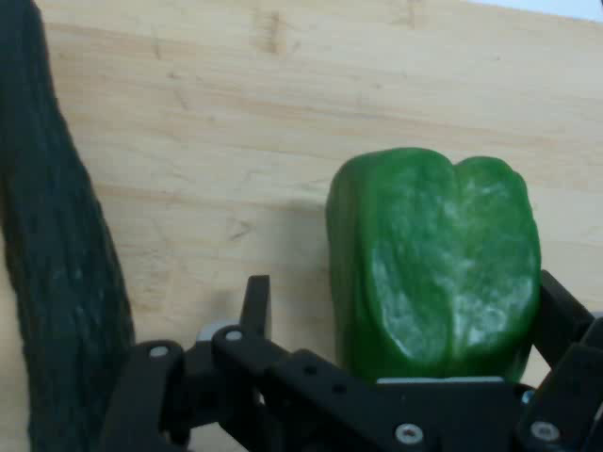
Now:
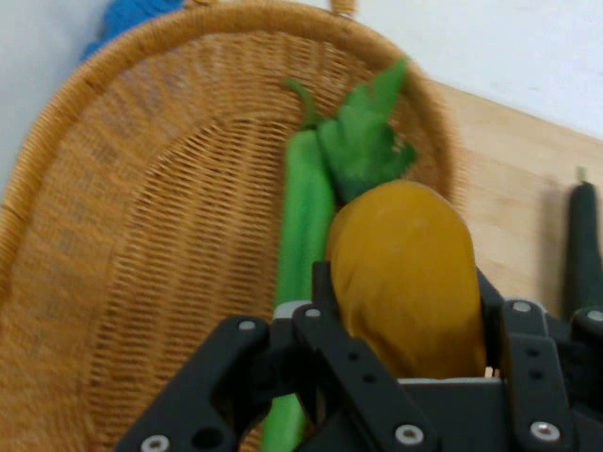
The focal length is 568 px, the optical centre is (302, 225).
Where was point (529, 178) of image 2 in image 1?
out of view
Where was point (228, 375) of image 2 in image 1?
on the gripper
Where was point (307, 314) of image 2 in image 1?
on the gripper
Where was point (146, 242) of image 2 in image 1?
out of view
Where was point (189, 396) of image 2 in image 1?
on the gripper
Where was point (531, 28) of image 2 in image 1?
out of view
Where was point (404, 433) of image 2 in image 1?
on the gripper
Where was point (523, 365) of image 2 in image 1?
on the gripper
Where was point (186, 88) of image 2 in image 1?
out of view
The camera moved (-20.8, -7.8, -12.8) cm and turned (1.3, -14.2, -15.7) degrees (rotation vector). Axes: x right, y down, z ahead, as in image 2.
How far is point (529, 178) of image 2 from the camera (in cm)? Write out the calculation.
Same point in image 1: out of view, so can't triangulate
Depth ≈ 40.0 cm
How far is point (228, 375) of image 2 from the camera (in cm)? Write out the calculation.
Same point in image 1: it moves with the camera, so can't triangulate
Depth ≈ 12.1 cm
